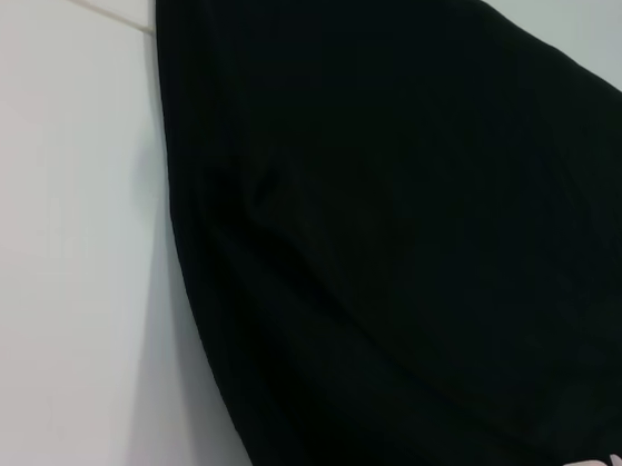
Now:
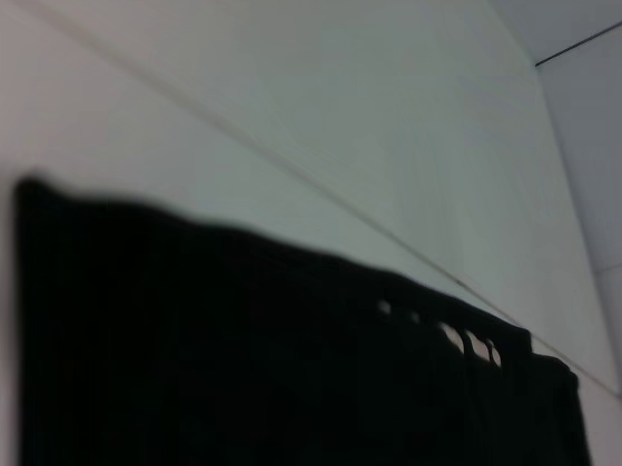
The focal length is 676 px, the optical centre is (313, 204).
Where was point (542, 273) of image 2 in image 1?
out of view
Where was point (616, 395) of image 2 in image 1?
out of view
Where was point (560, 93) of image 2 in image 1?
out of view
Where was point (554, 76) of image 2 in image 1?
out of view
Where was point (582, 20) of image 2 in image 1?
out of view
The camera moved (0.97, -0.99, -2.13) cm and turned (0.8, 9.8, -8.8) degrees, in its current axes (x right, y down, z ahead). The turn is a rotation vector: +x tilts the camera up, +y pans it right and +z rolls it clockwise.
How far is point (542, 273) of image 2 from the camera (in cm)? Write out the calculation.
Match in image 1: out of view, so can't triangulate
Depth ≈ 71.7 cm
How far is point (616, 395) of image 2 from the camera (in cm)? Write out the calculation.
Match in image 1: out of view, so can't triangulate
Depth ≈ 76.3 cm
